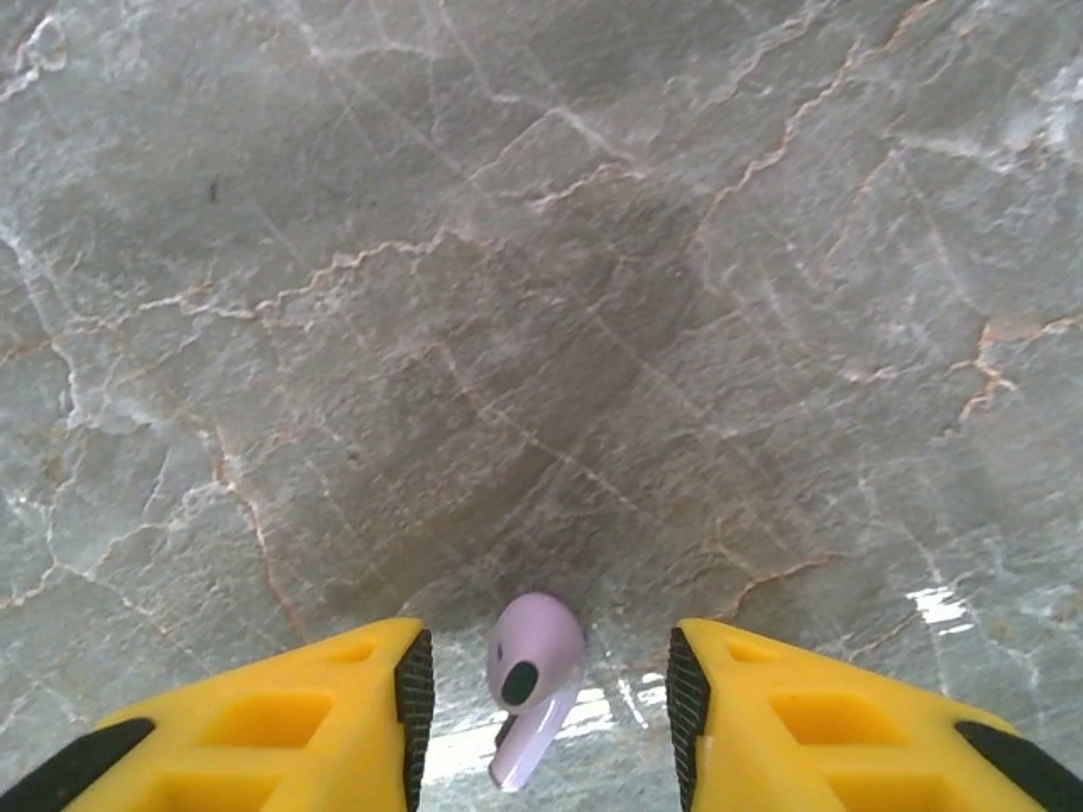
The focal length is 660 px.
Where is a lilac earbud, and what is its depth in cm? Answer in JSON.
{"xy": [535, 647], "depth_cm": 9.1}
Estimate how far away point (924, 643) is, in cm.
9.7
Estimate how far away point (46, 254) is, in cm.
9.4
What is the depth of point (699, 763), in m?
0.077
